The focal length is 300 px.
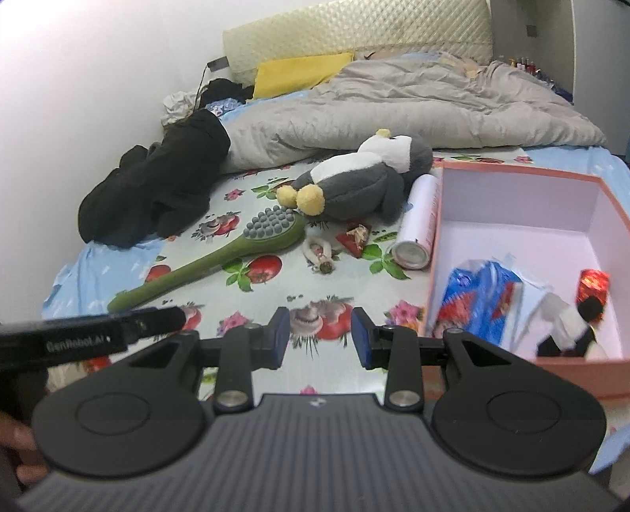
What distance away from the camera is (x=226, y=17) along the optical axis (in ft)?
4.934

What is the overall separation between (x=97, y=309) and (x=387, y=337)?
0.661m

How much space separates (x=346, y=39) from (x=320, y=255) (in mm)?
1736

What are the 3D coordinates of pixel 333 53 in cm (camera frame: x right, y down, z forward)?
(11.6, -130.5, 156.7)

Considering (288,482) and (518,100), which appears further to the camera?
(518,100)

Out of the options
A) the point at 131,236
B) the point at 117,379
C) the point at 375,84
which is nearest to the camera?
the point at 117,379

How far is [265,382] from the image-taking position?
0.348m

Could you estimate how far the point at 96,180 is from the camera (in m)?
1.225

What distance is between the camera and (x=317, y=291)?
0.446 metres

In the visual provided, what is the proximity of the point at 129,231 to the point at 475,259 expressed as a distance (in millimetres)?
778

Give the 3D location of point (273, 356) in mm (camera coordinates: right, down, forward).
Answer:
(-15, 36, 101)

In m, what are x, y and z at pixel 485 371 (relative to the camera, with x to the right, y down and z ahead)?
(0.046, 0.032, 0.066)

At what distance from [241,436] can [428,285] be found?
0.397 meters

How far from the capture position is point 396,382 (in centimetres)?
7.1

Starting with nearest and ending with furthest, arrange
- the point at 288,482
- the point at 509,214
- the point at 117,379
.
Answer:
the point at 288,482
the point at 117,379
the point at 509,214

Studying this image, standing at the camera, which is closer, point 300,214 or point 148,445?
point 148,445

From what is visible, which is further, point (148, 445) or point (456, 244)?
point (456, 244)

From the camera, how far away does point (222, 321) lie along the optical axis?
439mm

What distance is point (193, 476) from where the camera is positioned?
0.038 meters

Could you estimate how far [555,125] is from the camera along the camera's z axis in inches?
21.80

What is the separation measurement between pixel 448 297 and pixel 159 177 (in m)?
0.677

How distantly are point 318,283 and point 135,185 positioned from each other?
21.51 inches

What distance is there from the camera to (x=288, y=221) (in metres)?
0.521
